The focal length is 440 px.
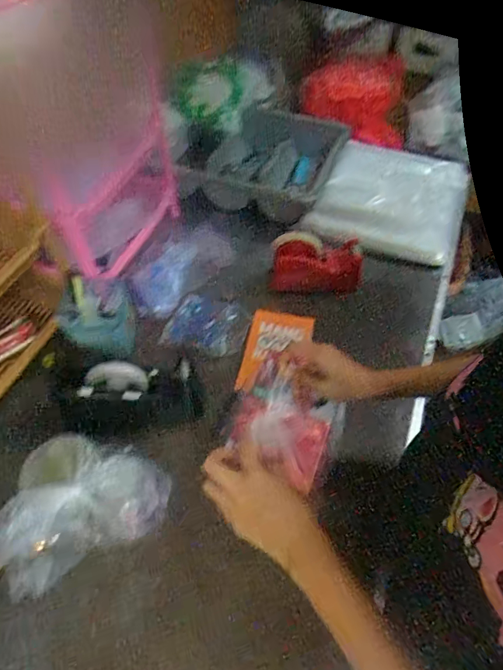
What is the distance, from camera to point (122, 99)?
673 mm

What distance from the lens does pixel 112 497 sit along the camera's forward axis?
50.4 centimetres

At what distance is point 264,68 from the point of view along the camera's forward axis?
3.295ft

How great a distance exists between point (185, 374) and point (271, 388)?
6.01 inches

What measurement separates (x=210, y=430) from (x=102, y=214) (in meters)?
0.49

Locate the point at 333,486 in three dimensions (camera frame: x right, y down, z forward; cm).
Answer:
(9.5, 17.6, 51.2)

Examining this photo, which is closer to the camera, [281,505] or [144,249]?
[281,505]

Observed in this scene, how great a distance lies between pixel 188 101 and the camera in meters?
0.93

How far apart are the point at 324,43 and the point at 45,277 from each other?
0.79 meters

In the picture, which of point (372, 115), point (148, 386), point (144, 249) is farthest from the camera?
point (372, 115)

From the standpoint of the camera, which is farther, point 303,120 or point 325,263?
point 303,120

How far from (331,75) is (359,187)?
31.2 cm

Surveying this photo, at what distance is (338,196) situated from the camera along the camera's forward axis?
0.86 m

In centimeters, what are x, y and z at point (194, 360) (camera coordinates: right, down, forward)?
(-9.0, 4.1, 69.4)

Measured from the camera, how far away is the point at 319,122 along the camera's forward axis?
0.98m

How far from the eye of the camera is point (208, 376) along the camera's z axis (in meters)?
0.66

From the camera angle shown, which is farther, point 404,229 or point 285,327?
point 404,229

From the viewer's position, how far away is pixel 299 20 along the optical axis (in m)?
1.02

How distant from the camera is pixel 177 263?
2.609 feet

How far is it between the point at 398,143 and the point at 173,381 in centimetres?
75.6

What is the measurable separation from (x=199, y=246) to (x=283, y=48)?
55.9 cm

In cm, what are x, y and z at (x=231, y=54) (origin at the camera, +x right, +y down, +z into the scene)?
(-4.3, -59.6, 93.5)

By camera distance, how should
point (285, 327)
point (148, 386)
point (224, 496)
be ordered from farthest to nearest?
point (285, 327)
point (148, 386)
point (224, 496)
